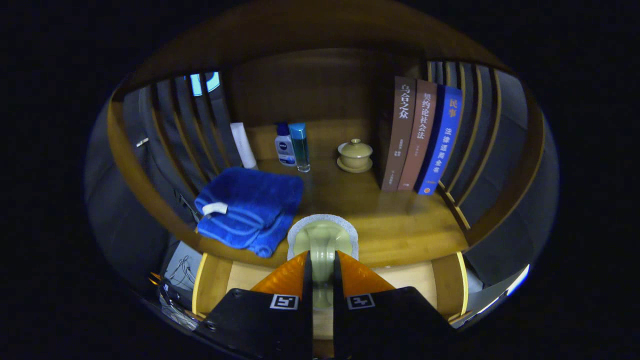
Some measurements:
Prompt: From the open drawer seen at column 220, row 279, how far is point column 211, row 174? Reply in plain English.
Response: Measured point to point, the open drawer seen at column 220, row 279 and point column 211, row 174 are 279 mm apart.

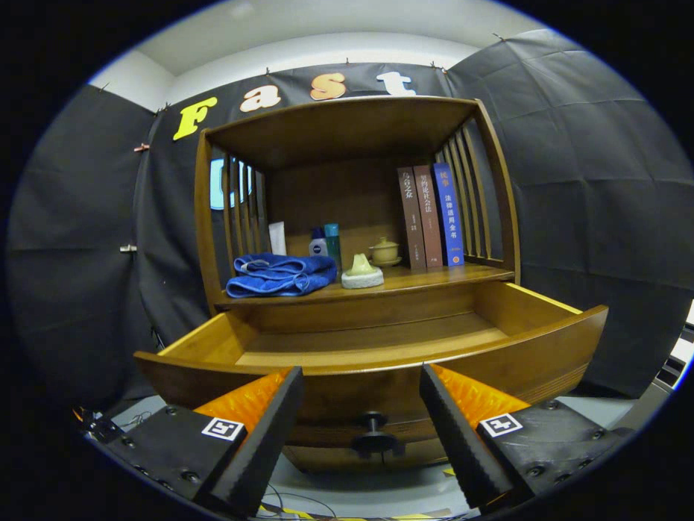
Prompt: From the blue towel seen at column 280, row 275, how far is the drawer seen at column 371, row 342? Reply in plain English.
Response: Measured point to point, the blue towel seen at column 280, row 275 and the drawer seen at column 371, row 342 are 213 mm apart.

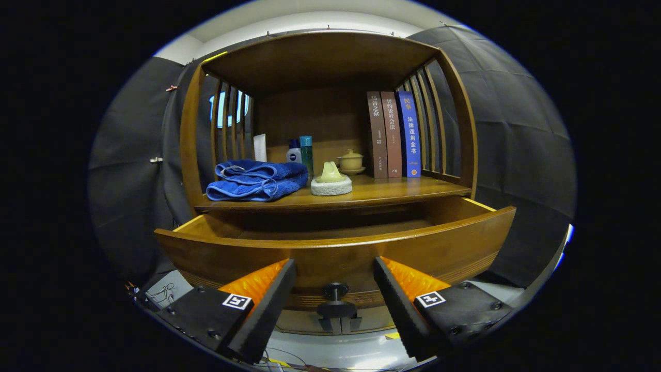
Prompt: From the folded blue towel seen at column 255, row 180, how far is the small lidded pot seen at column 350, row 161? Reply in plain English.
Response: Measured point to point, the folded blue towel seen at column 255, row 180 and the small lidded pot seen at column 350, row 161 are 282 mm apart.

